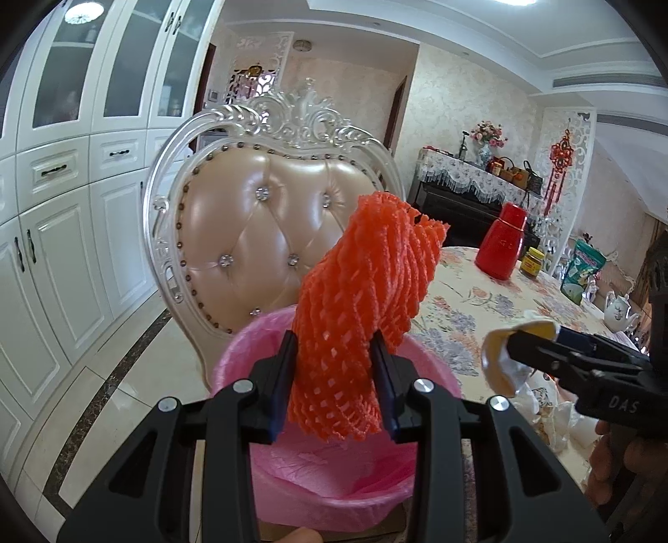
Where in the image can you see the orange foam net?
(363,313)

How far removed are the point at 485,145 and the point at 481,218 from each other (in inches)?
33.18

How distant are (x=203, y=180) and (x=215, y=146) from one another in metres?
0.066

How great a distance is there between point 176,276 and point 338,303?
0.385m

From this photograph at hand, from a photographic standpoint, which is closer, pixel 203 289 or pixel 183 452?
pixel 183 452

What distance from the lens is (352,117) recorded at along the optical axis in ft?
11.105

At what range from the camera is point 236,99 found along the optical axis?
99.20 inches

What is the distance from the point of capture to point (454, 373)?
31.1 centimetres

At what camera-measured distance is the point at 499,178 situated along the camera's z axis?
2123 millimetres

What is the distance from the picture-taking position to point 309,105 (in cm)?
42.4

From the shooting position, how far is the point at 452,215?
224.1 centimetres

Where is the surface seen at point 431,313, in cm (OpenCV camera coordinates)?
(17.9, 6.8, 43.8)

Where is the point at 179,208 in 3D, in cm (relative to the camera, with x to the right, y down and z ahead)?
(-24.0, -10.4, 34.2)

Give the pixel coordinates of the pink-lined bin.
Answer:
[317, 493]

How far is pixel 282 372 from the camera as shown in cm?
8.6

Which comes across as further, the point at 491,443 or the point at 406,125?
the point at 406,125

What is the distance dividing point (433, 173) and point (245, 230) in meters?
2.288

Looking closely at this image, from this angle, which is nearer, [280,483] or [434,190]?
[280,483]

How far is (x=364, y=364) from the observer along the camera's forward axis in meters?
0.093
